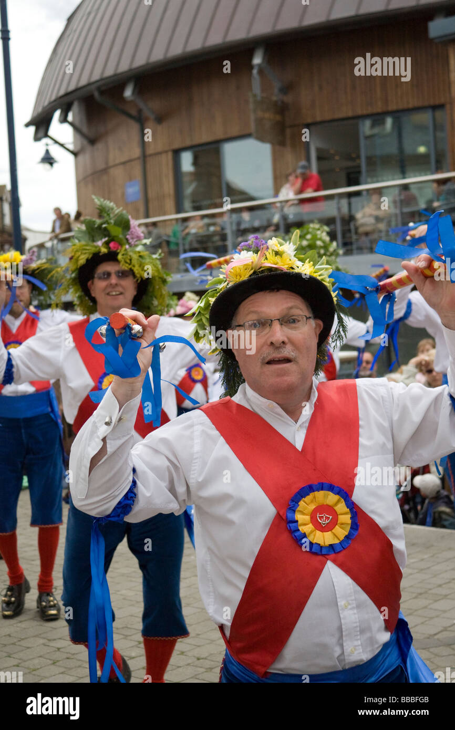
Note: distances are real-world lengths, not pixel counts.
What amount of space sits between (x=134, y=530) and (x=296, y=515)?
5.17 feet

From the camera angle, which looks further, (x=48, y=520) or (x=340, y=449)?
(x=48, y=520)

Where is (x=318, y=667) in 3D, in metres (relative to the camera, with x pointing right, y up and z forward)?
(0.26, -0.85, 2.29)

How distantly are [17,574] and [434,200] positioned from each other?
7259 mm

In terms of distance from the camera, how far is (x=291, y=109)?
15.5 metres

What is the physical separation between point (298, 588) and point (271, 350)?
704 mm

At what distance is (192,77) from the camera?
54.9 ft

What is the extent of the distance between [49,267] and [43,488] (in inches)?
72.8

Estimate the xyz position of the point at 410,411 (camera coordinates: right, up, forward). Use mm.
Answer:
(563, -143, 2496)

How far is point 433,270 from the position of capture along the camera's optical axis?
2.33 m

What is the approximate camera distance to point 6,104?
372 inches

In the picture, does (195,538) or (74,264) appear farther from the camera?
(74,264)

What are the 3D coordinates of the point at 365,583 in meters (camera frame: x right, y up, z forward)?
(0.40, -0.63, 2.33)

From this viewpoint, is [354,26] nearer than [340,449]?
No

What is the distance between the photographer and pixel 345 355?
884cm

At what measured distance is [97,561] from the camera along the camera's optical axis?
8.37 ft

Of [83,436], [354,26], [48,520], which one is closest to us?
[83,436]

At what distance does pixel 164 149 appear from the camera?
17.6 m

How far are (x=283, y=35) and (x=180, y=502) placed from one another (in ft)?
45.4

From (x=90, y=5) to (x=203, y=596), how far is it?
19.2 metres

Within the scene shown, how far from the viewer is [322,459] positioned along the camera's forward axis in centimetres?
242

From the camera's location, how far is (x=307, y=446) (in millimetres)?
2449

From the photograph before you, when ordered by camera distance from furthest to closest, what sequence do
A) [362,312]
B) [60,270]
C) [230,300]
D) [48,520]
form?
1. [362,312]
2. [48,520]
3. [60,270]
4. [230,300]
